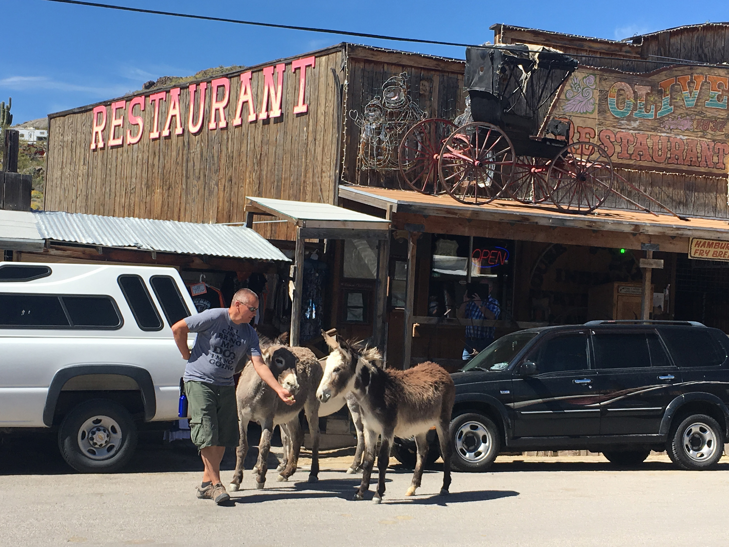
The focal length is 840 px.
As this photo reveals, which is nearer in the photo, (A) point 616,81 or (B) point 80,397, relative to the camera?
(B) point 80,397

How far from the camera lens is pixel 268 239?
56.4 feet

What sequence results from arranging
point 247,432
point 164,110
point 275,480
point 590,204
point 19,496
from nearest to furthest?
1. point 19,496
2. point 275,480
3. point 247,432
4. point 590,204
5. point 164,110

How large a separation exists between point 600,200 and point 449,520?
9395mm

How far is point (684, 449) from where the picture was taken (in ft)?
36.5

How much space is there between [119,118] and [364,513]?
17.5m

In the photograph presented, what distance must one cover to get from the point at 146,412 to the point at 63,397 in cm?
88

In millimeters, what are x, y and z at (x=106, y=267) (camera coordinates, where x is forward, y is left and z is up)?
(9367, 2879, 69)

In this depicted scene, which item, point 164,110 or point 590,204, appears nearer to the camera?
point 590,204

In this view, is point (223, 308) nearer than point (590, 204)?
Yes

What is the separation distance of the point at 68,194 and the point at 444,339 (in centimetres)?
1359

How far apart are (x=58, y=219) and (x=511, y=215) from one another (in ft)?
23.5

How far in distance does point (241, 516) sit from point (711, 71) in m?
15.8

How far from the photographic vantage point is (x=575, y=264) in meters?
18.4

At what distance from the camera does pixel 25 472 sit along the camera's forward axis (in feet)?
29.7

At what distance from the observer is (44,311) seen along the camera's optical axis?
29.5ft

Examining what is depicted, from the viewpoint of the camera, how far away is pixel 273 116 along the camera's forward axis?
17.6 m

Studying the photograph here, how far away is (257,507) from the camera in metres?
7.51

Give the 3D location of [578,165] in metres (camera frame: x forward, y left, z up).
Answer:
(15.39, -3.93, 1.97)

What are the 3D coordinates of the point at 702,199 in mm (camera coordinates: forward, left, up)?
(18344, -7406, 1610)

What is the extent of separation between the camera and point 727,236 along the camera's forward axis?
49.5 feet

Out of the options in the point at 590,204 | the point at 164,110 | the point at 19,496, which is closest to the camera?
the point at 19,496

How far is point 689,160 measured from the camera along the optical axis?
18.2m
